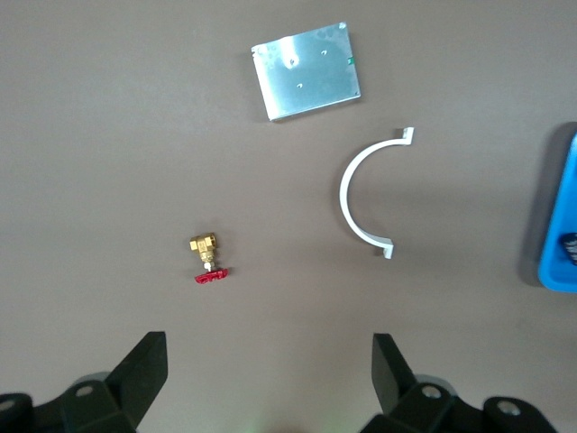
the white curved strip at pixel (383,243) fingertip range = 40.7 centimetres
